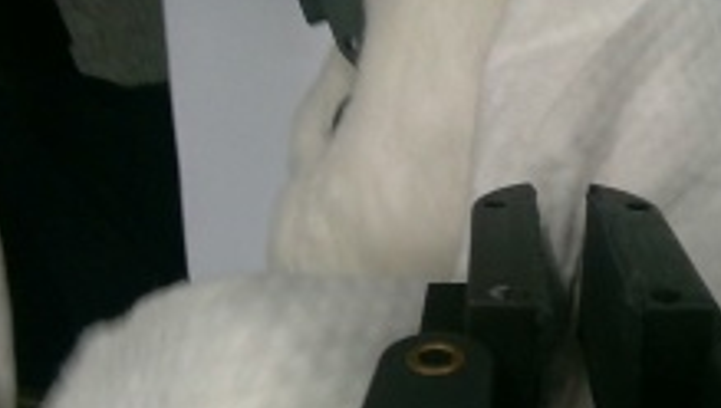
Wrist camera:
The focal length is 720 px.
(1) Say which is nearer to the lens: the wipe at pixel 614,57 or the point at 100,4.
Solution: wipe at pixel 614,57
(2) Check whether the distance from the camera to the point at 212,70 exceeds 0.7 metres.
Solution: no
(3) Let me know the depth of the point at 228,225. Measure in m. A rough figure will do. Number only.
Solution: 0.27
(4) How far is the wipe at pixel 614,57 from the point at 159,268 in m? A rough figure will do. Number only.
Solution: 0.29
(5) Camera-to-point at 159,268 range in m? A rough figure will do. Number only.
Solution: 0.36
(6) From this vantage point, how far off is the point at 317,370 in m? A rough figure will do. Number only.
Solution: 0.10
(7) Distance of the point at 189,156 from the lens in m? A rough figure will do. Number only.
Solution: 0.28
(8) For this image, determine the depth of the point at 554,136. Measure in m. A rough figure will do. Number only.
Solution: 0.11
